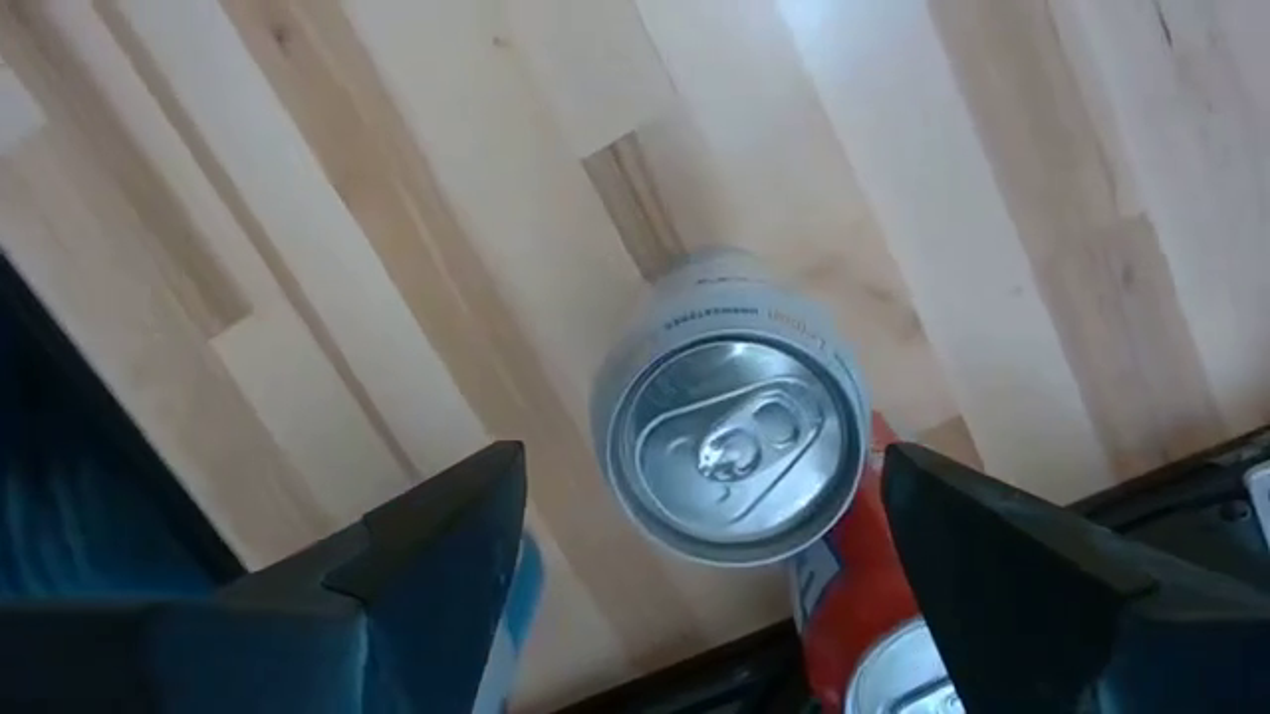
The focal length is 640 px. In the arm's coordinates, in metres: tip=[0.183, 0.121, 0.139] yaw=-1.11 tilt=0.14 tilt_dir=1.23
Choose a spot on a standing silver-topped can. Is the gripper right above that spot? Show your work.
Standing silver-topped can: at (733, 463)
Where the gripper would land: (710, 430)
Gap right in the picture ≈ 0.005 m
Gap up in the picture ≈ -0.007 m
Picture right, in the arm's axes = (cos(yaw), sin(yaw)) = (cos(-1.11), sin(-1.11)) = (0.445, -0.896)
Picture up, in the arm's axes = (-sin(yaw), cos(yaw)) = (0.896, 0.445)
Move = gap right * picture right + gap up * picture up = 0.005 * (0.445, -0.896) + (-0.007) * (0.896, 0.445) = (-0.004, -0.008) m
New position = tip + move = (0.183, 0.121) + (-0.004, -0.008) = (0.179, 0.113) m
Length of the move = sqrt((-0.004)^2 + (-0.008)^2) = 0.009 m
Lined up (within 0.02 m)? 0.009 < 0.02, so yes
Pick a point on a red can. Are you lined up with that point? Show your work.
Red can: at (854, 594)
Where the gripper would land: (710, 430)
Gap right in the picture ≈ 0.037 m
Gap up in the picture ≈ -0.049 m
Picture right, in the arm's axes = (cos(yaw), sin(yaw)) = (cos(-1.11), sin(-1.11)) = (0.445, -0.896)
Picture up, in the arm's axes = (-sin(yaw), cos(yaw)) = (0.896, 0.445)
Move = gap right * picture right + gap up * picture up = 0.037 * (0.445, -0.896) + (-0.049) * (0.896, 0.445) = (-0.027, -0.055) m
New position = tip + move = (0.183, 0.121) + (-0.027, -0.055) = (0.156, 0.066) m
Length of the move = sqrt((-0.027)^2 + (-0.055)^2) = 0.061 m
Lined up (within 0.02 m)? 0.061 >= 0.02, so no
